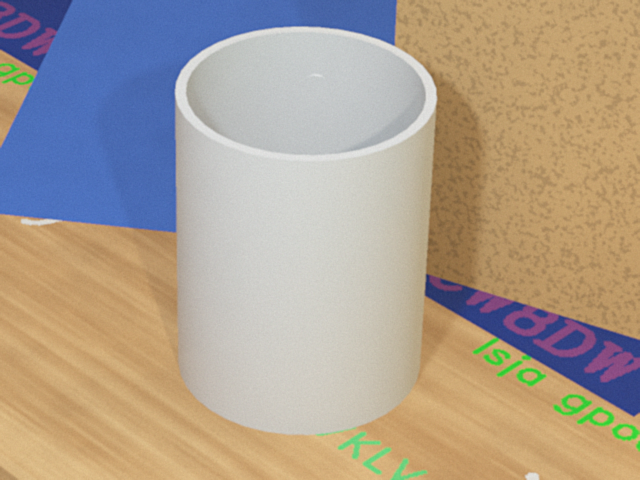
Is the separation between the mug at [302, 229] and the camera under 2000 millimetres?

yes

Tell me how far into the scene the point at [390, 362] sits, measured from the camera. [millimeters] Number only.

711

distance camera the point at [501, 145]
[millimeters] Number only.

743

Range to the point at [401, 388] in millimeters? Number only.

723

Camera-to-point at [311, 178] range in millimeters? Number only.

660

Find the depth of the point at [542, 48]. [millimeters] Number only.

718

